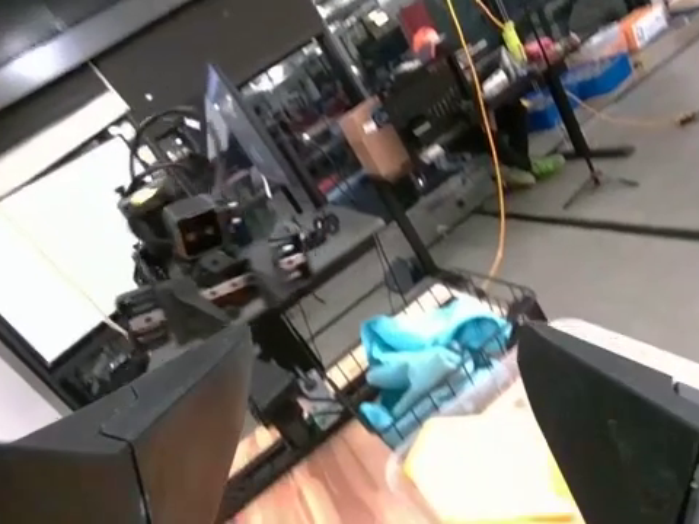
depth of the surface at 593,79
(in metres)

Maybe 4.08 m.

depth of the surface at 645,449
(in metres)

Maybe 0.07 m.

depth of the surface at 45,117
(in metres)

Maybe 3.05 m.

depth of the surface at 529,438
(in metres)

Maybe 0.45 m.

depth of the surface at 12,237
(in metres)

Maybe 2.75 m.

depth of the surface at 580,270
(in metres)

Maybe 2.34 m.

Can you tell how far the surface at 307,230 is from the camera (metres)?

Maybe 1.40 m.

